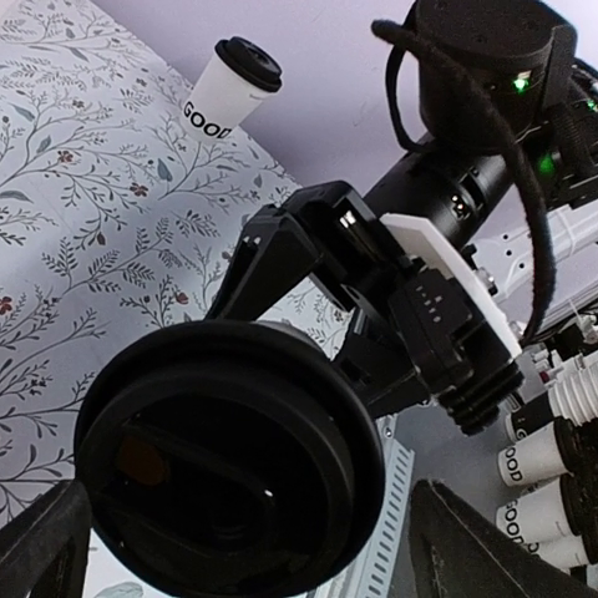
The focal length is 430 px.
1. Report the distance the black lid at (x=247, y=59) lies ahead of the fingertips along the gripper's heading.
To be level with the black lid at (x=247, y=59), the gripper must still advance 41.4 cm.
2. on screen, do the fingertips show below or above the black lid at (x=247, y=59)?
In the frame, the fingertips are below the black lid at (x=247, y=59).
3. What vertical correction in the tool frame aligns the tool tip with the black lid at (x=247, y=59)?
Aligning the fingers with the black lid at (x=247, y=59), as seen in the wrist camera, takes a vertical move of 13.7 cm up.
